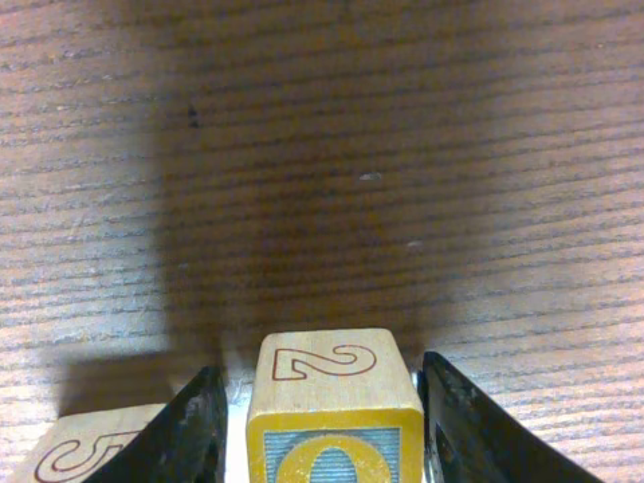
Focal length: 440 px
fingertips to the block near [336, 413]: 0.022 meters.
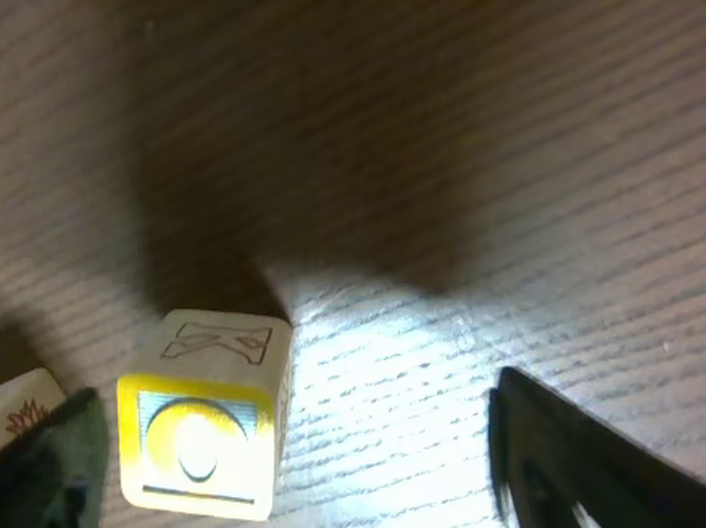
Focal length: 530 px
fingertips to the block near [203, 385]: 0.017 meters.
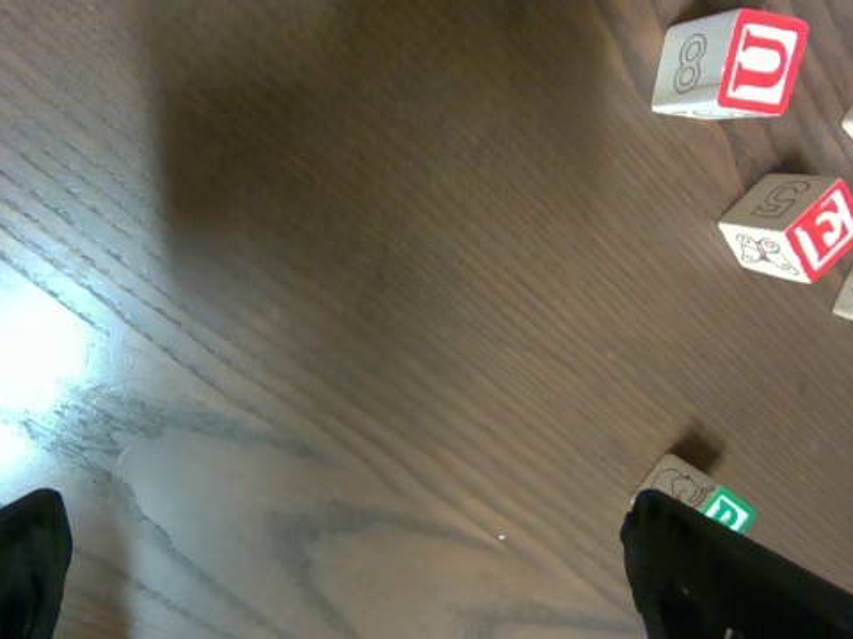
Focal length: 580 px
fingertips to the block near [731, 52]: 0.201 meters.
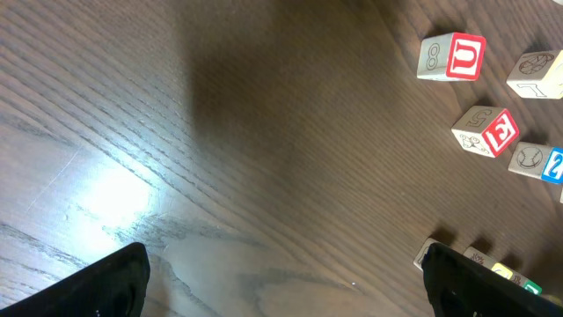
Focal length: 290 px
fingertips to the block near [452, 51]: 0.193 meters.
